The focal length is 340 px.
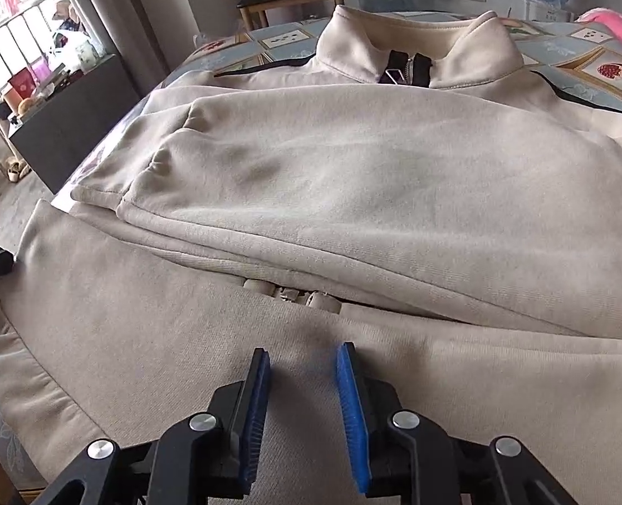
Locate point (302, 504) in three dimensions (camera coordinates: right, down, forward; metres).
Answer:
(-0.002, 0.084, 0.092)

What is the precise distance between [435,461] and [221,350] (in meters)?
0.096

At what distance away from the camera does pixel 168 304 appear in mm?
152

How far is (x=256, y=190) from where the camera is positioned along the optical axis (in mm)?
194

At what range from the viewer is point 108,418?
0.119 m

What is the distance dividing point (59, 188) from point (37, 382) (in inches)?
57.20

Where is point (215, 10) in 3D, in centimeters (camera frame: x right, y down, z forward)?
(-45.8, -120.8, 133.8)

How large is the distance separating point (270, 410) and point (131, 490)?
6.2 centimetres

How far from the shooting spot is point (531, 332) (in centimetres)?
10.9

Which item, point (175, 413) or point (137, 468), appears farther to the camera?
point (175, 413)

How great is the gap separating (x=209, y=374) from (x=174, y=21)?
1.774 metres

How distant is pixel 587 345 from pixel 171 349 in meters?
0.176

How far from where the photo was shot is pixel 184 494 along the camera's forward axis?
51 millimetres

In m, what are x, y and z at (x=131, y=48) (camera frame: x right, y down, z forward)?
(-0.781, -0.924, 1.166)

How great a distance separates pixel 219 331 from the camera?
0.138 metres

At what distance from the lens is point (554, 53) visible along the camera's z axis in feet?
0.960

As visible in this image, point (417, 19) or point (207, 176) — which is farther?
point (417, 19)

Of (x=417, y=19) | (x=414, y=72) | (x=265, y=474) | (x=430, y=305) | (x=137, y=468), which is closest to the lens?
(x=137, y=468)

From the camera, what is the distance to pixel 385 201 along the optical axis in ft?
0.544

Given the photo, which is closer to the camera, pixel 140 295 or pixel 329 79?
pixel 140 295

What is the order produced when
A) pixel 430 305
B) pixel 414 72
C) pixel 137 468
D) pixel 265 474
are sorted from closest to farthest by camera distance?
1. pixel 137 468
2. pixel 265 474
3. pixel 430 305
4. pixel 414 72

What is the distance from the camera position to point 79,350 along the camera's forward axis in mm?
146

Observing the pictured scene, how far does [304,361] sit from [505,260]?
9.1 centimetres
